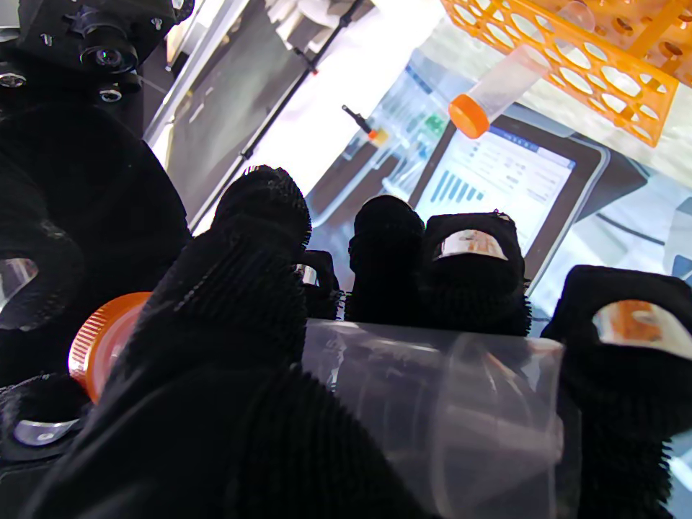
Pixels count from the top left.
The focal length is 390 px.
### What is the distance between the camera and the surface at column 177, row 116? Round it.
101 inches

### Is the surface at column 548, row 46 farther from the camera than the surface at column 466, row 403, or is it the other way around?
The surface at column 548, row 46

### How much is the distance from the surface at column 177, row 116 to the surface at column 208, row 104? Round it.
21 inches

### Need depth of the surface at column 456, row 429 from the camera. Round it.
3 inches

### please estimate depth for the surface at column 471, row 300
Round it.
4 inches

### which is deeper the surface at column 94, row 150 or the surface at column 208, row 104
The surface at column 208, row 104

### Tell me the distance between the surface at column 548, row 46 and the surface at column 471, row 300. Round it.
9 inches

